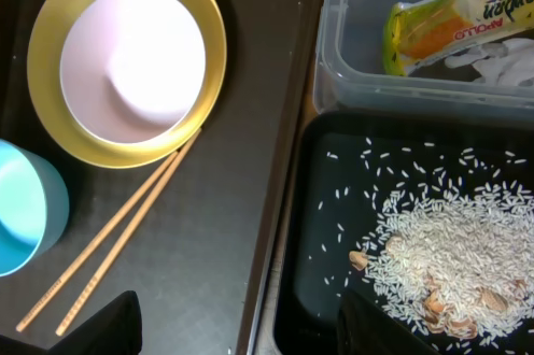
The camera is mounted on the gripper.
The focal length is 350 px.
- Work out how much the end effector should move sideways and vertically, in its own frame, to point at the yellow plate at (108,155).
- 11.2 cm left, then 2.8 cm down
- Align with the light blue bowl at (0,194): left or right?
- left
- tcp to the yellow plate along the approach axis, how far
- 22.3 cm
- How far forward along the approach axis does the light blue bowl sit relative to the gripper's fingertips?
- 24.0 cm
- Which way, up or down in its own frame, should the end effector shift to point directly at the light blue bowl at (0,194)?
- down
